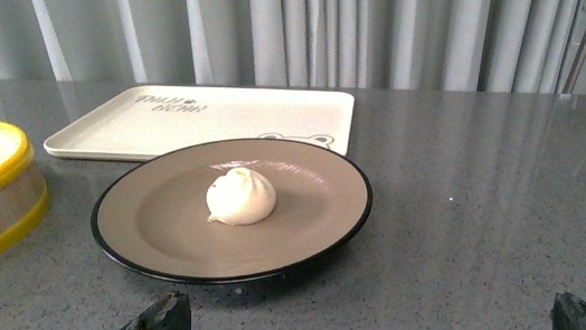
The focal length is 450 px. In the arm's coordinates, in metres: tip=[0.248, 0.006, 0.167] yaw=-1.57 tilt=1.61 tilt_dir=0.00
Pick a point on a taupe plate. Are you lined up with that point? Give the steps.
Taupe plate: pixel (150, 226)
Where the gripper would land if lowered straight down: below the image
Offset right in the image ≈ -0.154 m
Offset up in the image ≈ 0.232 m
Image right, in the arm's axes = (cos(yaw), sin(yaw)) = (cos(-1.57), sin(-1.57)) = (0.001, -1.000)
Image up, in the arm's axes = (-sin(yaw), cos(yaw)) = (1.000, 0.001)
Move = offset right * image right + offset up * image up = -0.154 * (0.001, -1.000) + 0.232 * (1.000, 0.001) = (0.232, 0.154) m
Target = tip + move = (0.248, 0.006) + (0.232, 0.154) = (0.480, 0.160) m
Length of the move = sqrt(0.232^2 + 0.154^2) = 0.278 m
Lined up (within 0.02 m)? 0.278 >= 0.02, so no
